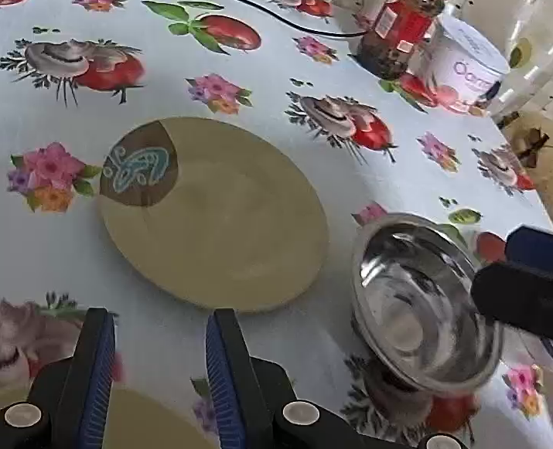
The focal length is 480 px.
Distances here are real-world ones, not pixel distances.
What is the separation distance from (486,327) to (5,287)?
0.303 meters

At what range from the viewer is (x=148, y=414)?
20.1 centimetres

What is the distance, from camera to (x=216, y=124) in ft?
1.094

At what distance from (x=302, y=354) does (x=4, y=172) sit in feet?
0.696

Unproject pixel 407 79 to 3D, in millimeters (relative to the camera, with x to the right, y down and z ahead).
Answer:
(174, -179, 574)

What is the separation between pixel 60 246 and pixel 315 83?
1.025 feet

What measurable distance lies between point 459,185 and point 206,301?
319mm

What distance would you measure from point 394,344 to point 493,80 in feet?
1.281

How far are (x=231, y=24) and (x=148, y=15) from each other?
93 mm

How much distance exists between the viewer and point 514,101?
0.754 m

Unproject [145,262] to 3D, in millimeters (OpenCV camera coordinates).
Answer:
(-69, 20, 246)

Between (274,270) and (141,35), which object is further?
(141,35)

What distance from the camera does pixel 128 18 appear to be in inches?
16.34

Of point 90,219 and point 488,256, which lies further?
point 488,256

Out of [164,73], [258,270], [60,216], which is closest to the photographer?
[60,216]

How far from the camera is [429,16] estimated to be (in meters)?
0.475

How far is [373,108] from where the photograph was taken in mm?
482

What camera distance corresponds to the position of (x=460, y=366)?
29.0 centimetres

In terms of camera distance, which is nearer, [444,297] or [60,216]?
[60,216]

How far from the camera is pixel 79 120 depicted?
12.05 inches

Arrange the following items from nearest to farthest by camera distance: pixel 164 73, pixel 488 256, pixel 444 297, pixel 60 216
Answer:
pixel 60 216 < pixel 444 297 < pixel 164 73 < pixel 488 256

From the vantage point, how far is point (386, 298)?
0.326 m

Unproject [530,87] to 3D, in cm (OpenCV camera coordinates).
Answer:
(45.4, -22.2, 72.1)
